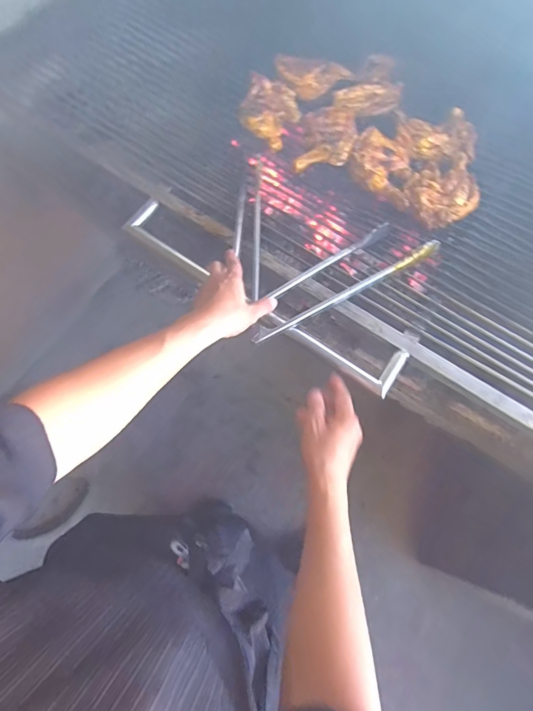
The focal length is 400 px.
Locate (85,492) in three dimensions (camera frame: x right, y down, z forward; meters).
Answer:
(-0.639, 0.484, 1.409)

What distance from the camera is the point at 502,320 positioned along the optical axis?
2.334 feet

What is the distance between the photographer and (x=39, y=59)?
2.956 feet

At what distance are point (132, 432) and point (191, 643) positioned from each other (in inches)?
49.31

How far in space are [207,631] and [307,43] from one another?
1.16m

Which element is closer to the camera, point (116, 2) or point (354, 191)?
point (354, 191)

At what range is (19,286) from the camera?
1.50 m

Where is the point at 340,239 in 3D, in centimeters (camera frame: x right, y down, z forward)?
(15.1, -23.5, 80.8)

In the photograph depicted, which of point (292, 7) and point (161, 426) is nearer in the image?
point (292, 7)

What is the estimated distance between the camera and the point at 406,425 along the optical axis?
1.41 metres

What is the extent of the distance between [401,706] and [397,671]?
8.7 centimetres

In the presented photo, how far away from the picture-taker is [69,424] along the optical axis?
1.266 feet

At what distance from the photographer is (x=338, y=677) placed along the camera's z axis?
364 mm

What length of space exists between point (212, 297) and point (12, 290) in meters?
1.31

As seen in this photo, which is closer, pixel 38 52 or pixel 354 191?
pixel 354 191

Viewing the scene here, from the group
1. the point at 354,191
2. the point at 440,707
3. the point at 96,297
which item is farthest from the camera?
the point at 96,297

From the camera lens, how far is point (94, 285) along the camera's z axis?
1664 millimetres

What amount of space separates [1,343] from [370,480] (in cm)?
147.8

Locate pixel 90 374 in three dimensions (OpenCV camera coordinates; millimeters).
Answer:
(-181, 20, 409)

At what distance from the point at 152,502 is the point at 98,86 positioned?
4.131 ft

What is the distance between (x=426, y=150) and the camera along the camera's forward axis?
2.428ft

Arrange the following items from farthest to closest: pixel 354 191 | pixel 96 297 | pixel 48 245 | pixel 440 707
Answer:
1. pixel 96 297
2. pixel 48 245
3. pixel 440 707
4. pixel 354 191

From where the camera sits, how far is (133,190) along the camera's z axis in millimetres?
819
